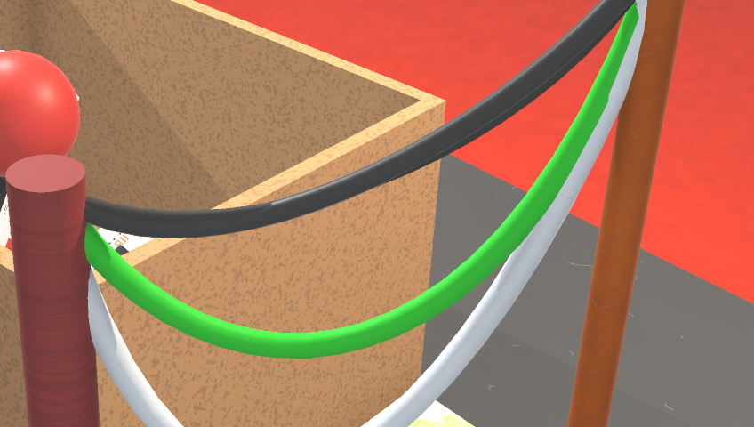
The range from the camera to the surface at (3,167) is 84.4 cm.
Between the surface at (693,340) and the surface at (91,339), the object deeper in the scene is the surface at (693,340).
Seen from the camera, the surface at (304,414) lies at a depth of 85.0 cm.
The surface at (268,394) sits 80.9 cm from the camera.
